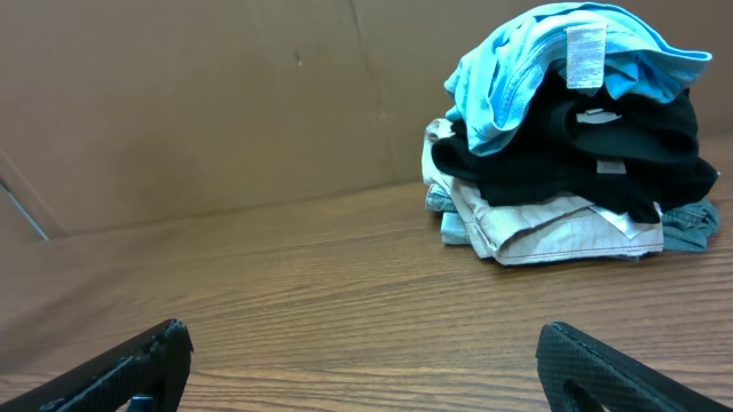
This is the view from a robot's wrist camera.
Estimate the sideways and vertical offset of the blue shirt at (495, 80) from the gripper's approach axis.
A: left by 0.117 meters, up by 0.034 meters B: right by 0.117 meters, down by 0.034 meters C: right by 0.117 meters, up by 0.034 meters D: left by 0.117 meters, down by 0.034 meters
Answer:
C
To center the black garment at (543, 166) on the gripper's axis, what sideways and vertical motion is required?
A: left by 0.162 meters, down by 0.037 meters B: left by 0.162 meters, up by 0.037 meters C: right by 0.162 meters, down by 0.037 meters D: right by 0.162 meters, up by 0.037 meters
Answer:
C
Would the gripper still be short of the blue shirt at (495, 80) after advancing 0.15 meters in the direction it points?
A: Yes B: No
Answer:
A
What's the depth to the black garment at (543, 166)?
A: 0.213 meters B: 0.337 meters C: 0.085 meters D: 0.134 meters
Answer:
B
